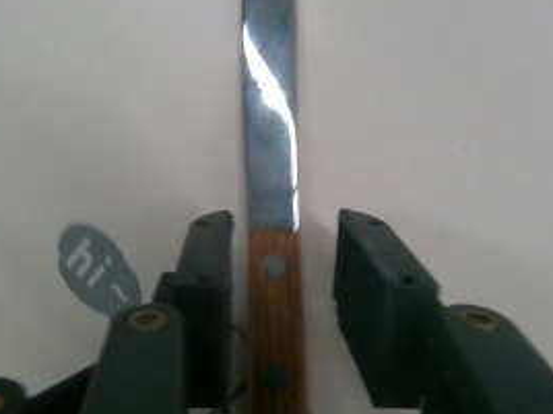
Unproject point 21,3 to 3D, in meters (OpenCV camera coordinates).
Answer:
(-0.081, -0.065, 0.138)

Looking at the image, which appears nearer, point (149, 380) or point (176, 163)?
point (149, 380)

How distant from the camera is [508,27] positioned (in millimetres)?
128

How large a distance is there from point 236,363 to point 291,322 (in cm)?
1.9

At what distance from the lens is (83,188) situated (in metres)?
0.13

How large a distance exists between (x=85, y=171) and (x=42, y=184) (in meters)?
0.01

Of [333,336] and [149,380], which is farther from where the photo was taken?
[333,336]

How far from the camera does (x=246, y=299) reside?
4.33 inches

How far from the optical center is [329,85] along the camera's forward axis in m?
0.13

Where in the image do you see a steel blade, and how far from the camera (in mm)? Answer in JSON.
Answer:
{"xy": [267, 108], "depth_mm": 129}

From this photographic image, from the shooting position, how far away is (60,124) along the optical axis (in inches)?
5.21

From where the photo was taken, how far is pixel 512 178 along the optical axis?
0.12 metres

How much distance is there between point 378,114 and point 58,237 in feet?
0.32

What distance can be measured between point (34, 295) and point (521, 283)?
135 millimetres

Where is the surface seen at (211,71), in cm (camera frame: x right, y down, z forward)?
(-1.9, -4.0, 13.2)

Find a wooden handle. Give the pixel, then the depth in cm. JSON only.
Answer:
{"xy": [277, 324], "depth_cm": 11.4}

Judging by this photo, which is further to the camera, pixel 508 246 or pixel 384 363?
pixel 508 246

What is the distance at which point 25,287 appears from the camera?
0.13 metres

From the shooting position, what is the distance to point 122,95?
5.21 inches
